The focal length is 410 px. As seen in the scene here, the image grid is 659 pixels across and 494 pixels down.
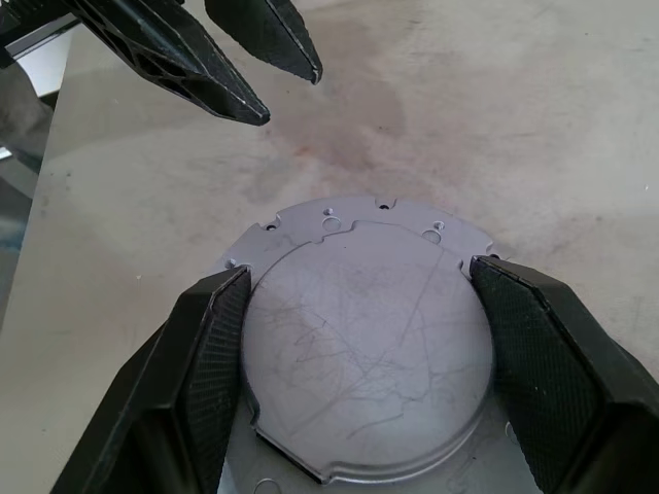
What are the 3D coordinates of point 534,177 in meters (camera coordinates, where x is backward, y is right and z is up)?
(-0.140, 0.073, 0.024)

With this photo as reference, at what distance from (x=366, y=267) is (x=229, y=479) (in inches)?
2.13

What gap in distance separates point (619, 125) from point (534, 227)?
0.058 metres

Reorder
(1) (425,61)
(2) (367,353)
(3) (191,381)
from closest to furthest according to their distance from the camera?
(3) (191,381) → (2) (367,353) → (1) (425,61)

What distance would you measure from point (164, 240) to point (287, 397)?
0.094 meters

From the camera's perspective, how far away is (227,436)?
0.254 feet

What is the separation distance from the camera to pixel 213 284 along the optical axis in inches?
3.24

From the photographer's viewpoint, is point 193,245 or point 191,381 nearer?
point 191,381

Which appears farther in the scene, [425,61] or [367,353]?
[425,61]

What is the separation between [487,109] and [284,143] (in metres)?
0.083

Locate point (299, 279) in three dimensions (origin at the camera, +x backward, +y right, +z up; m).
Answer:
(-0.099, -0.006, -0.008)

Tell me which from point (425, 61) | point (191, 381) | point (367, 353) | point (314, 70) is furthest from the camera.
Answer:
point (425, 61)

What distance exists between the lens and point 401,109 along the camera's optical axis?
0.547ft

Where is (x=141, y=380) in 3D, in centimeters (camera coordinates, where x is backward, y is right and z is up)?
(-6.0, -2.8, -2.0)

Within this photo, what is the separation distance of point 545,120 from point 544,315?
0.113 m

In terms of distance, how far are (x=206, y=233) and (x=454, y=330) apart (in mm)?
97

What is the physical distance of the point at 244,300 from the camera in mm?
95

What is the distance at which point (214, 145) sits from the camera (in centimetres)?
17.1

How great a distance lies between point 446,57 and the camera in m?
0.179

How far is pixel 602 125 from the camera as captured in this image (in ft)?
0.485

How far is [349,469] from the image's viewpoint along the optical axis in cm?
7.3

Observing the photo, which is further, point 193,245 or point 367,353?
point 193,245

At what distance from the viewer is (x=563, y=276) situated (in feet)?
0.393
